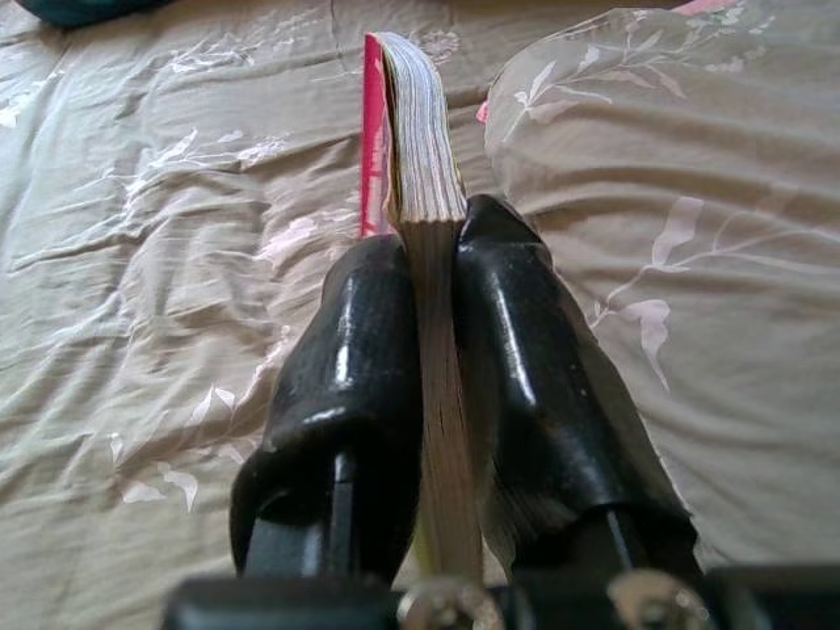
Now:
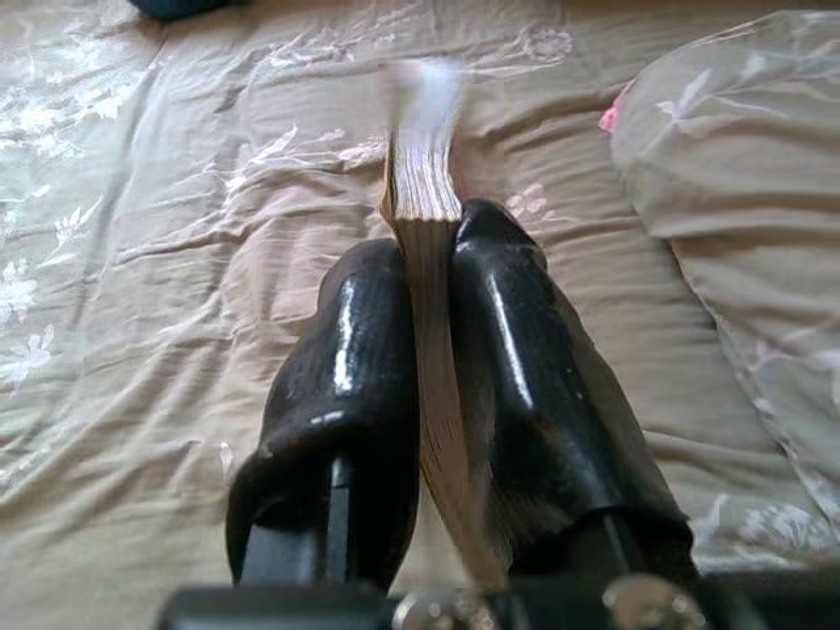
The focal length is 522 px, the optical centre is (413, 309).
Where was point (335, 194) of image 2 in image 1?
[231, 193]
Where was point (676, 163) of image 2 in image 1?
[527, 147]
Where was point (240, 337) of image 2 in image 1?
[136, 334]
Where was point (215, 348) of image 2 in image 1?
[111, 345]
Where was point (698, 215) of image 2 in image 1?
[546, 193]
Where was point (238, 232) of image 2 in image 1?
[136, 234]
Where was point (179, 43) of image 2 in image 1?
[81, 52]
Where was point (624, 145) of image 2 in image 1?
[492, 133]
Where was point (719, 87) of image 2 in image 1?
[561, 77]
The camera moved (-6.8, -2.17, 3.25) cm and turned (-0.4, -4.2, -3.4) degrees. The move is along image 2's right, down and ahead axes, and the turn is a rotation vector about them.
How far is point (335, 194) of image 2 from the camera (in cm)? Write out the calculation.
Match in image 1: (231, 193)
Lens distortion: small
Corrected for the turn = (231, 193) rotated by (0.4, 4.2, 3.4) degrees = (280, 182)
Parallax in x = 280 − 335 = -55 px
Pixels from centre = 280 − 413 = -133 px
Depth = (focal length × move right − pixels from centre × move ahead) ÷ parallax = (522 × (-6.8) − (-133) × 3.25) ÷ (-55) = (-3549.6 − (-432.25)) ÷ (-55) = -3117.35 ÷ (-55) = 56.7 cm
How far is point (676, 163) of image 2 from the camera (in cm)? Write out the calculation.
Match in image 1: (527, 147)
Lens distortion: small
Corrected for the turn = (527, 147) rotated by (0.4, 4.2, 3.4) degrees = (578, 148)
Parallax in x = 578 − 676 = -98 px
Pixels from centre = 578 − 413 = 165 px
Depth = (focal length × move right − pixels from centre × move ahead) ÷ parallax = (522 × (-6.8) − 165 × 3.25) ÷ (-98) = (-3549.6 − 536.25) ÷ (-98) = -4085.85 ÷ (-98) = 41.7 cm
